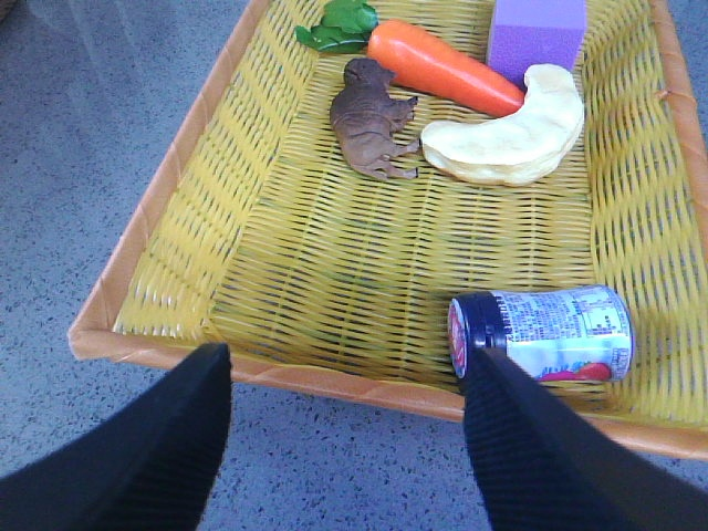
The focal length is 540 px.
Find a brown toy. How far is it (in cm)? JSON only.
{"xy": [365, 115], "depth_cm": 36.8}
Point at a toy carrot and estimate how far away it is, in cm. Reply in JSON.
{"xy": [426, 65], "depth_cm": 39.2}
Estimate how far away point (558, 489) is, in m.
0.074
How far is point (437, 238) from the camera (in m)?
0.339
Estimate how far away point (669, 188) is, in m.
0.306
